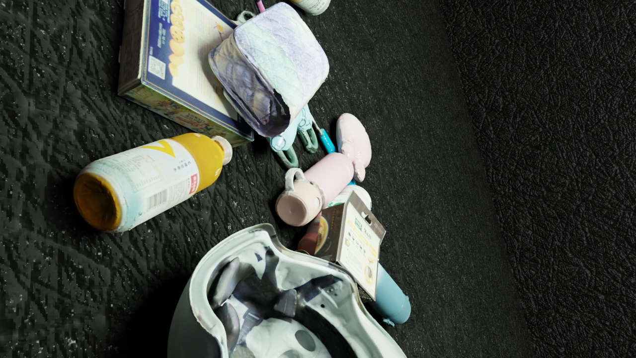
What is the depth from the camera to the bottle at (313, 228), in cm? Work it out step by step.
Edges: (297, 250), (368, 193)
True size parallel to the image plane ≈ 15.3 cm
Size in pixels = √((368 - 297)² + (250 - 193)²) = 91 px
Focal length ≈ 460 px
Distance from the camera = focal length × true size / size in pixels = 460 × 15.3 / 91 = 77.3 cm
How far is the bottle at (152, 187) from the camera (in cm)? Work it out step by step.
Edges: (74, 202), (232, 150)
True size parallel to the image plane ≈ 17.2 cm
Size in pixels = √((232 - 74)² + (202 - 150)²) = 166 px
Distance from the camera = focal length × true size / size in pixels = 460 × 17.2 / 166 = 47.7 cm
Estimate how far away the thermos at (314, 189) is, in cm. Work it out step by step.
Edges: (344, 154), (281, 220)
True size parallel to the image plane ≈ 14.6 cm
Size in pixels = √((344 - 281)² + (220 - 154)²) = 91 px
Distance from the camera = focal length × true size / size in pixels = 460 × 14.6 / 91 = 73.8 cm
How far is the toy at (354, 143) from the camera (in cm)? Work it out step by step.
Edges: (347, 113), (361, 181)
True size parallel to the image plane ≈ 14.2 cm
Size in pixels = √((361 - 347)² + (181 - 113)²) = 69 px
Distance from the camera = focal length × true size / size in pixels = 460 × 14.2 / 69 = 94.7 cm
